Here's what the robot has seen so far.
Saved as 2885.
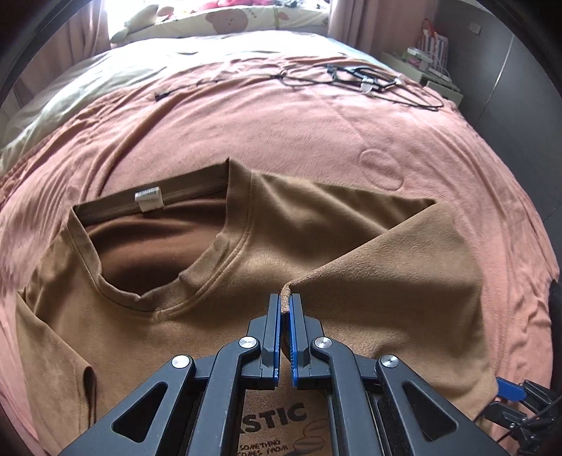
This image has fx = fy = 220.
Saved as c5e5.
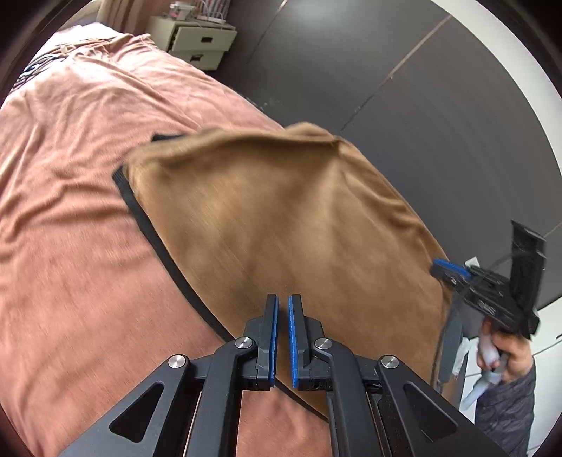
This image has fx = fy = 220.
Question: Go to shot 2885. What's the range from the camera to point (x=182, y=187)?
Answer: About 16.8 cm from the camera.

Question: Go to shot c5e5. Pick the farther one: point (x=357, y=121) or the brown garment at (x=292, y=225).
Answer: Point (x=357, y=121) lies farther out.

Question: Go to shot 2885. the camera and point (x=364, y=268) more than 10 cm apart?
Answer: yes

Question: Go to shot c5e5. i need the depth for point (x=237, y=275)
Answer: It's 12.8 cm away.

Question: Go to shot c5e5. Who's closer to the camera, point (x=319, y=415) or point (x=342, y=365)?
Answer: Point (x=342, y=365), I think.

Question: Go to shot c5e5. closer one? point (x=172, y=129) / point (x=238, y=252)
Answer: Point (x=238, y=252) is in front.

